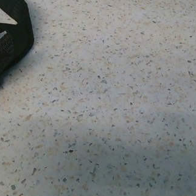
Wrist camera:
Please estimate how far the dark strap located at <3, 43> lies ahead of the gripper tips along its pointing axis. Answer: Moving straight along its axis, the tool tip reaches the level of the dark strap located at <3, 43> after 13.4 centimetres.
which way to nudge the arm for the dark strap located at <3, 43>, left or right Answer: To line up with the dark strap located at <3, 43>, the gripper must shift left.
